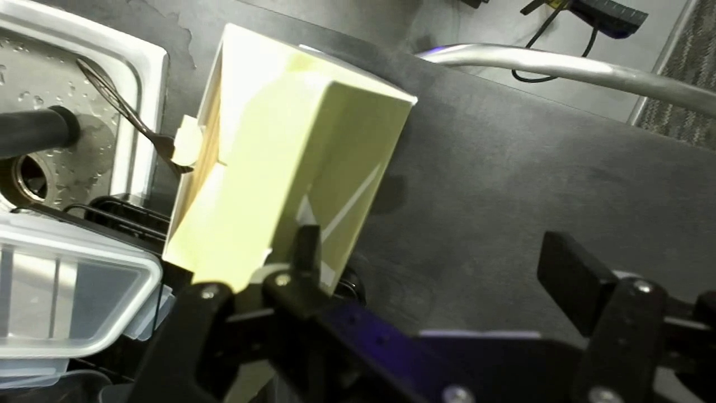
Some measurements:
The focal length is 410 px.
**Question:** Is the spot at pixel (78, 74) further away from the camera than the spot at pixel (561, 109)?
**Answer:** yes

**Question:** What depth does the camera see the spot at pixel (385, 62) at (m)? Just the number.
**Answer:** 0.36

**Question:** As seen in the photo, which lies farther from the camera: the spot at pixel (484, 239) or the spot at pixel (580, 84)?
**Answer:** spot at pixel (580, 84)

**Question:** If I drew a straight line from the spot at pixel (385, 62) to the spot at pixel (580, 84), how long would it be (m)? Just the number.
**Answer:** 0.97

